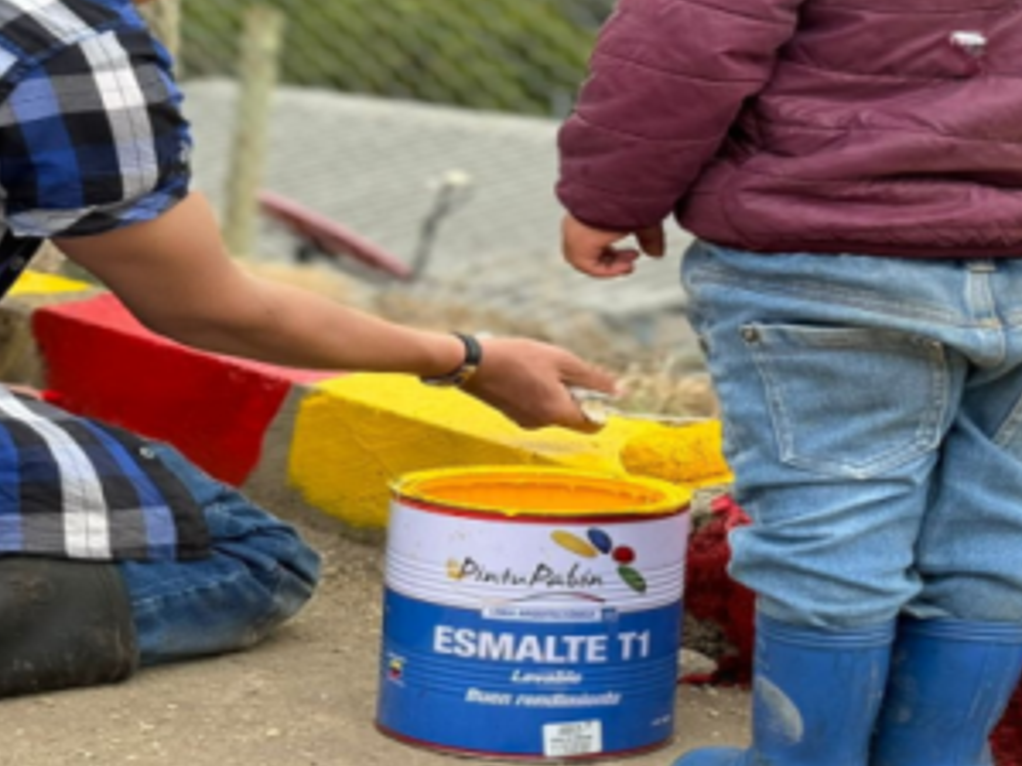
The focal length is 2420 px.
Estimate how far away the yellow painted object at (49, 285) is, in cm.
439.5
